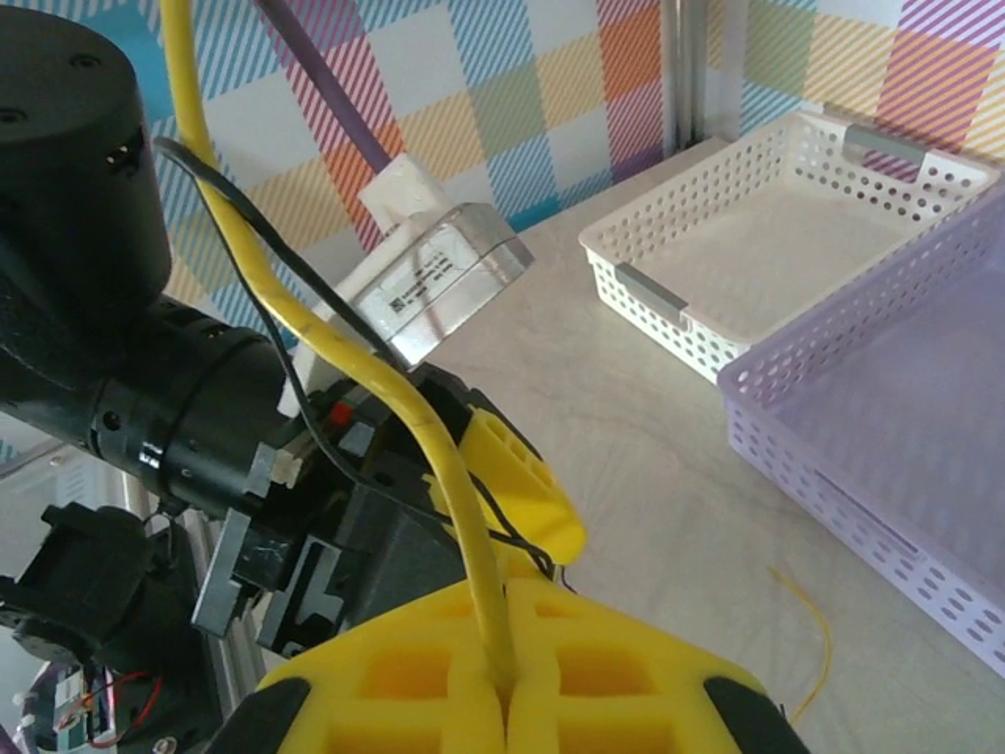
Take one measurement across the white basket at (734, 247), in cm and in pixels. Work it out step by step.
True size ≈ 29.9 cm
Opposite edges: (629, 319), (889, 137)
Size in pixels = √((889 - 629)² + (319 - 137)²) = 317 px
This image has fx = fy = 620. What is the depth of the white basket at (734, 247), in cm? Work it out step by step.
Depth = focal length × true size / size in pixels = 620 × 29.9 / 317 = 58.5 cm
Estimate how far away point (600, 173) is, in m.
0.82
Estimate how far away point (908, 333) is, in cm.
51.6
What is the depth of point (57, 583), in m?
0.37
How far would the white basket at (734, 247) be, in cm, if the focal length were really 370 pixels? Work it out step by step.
Depth = focal length × true size / size in pixels = 370 × 29.9 / 317 = 34.9 cm
